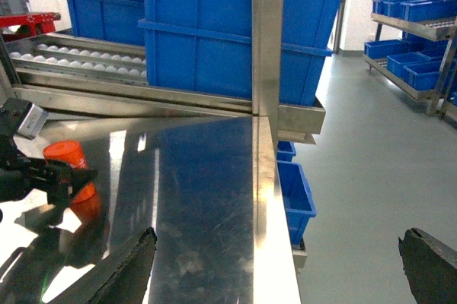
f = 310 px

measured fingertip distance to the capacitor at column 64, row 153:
41.1 centimeters
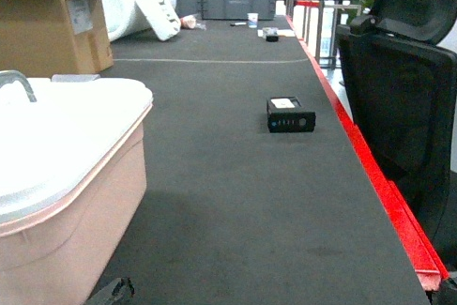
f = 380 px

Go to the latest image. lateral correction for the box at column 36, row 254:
Left 17.2 centimeters
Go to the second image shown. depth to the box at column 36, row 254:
28.5 centimeters
